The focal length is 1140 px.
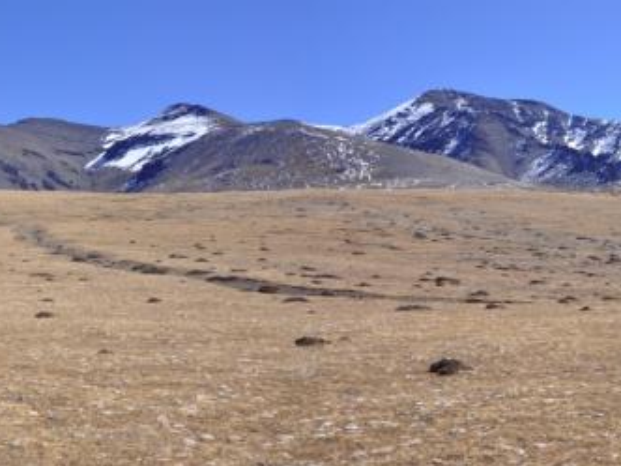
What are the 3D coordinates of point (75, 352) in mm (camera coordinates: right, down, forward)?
(-5824, 2970, 27974)

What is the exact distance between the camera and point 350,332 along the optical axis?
32.7m

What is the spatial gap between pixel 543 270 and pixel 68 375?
39.6 meters

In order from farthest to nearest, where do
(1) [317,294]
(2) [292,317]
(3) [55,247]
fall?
(3) [55,247] > (1) [317,294] > (2) [292,317]

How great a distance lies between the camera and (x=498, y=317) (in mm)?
36781

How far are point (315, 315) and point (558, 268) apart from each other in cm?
2594

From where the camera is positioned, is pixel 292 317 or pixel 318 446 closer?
pixel 318 446

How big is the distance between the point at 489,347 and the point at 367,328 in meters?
5.90

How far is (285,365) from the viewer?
25915 mm

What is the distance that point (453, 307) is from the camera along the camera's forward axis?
41.4m

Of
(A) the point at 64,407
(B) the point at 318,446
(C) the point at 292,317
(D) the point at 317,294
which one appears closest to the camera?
(B) the point at 318,446

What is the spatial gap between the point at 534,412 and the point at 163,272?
3973 cm

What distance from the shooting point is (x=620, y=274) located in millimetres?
58154

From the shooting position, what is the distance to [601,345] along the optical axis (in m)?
28.4

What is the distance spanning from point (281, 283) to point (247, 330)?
18.3 metres

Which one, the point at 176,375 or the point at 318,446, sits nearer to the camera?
the point at 318,446

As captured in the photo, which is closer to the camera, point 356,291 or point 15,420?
point 15,420

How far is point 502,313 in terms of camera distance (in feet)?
126

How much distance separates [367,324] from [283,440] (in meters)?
16.7

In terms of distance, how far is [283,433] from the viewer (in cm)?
1884

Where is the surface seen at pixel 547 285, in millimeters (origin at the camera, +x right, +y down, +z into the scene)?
(10752, 2386, 51997)

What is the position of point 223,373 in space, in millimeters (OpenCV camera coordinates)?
(-1917, 3088, 24920)

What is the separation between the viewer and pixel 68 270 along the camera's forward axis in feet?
189
